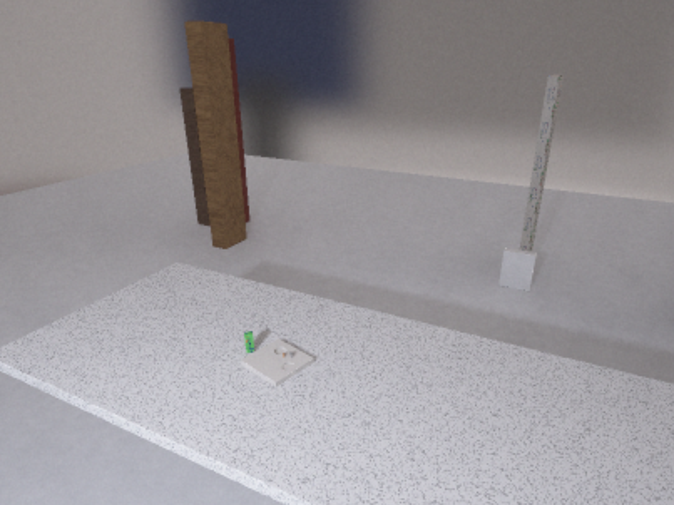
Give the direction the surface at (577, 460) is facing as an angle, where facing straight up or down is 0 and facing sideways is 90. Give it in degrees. 0 deg
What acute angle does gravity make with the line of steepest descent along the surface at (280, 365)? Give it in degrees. 88 deg
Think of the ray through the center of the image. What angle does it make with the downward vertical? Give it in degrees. 67 deg
